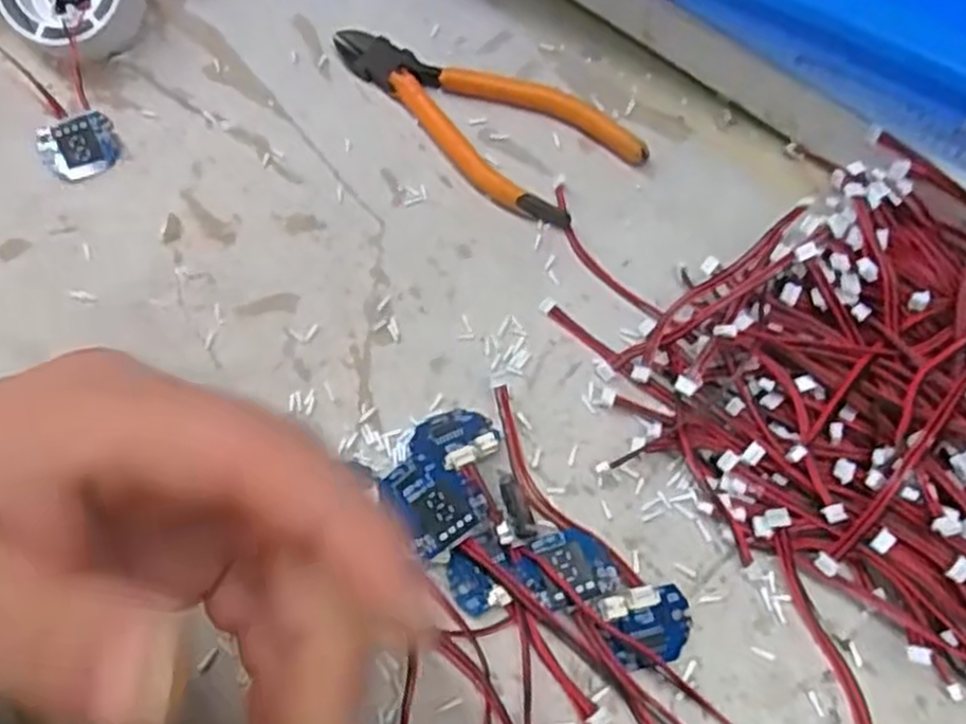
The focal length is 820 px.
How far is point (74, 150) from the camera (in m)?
0.322
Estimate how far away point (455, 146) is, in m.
0.322
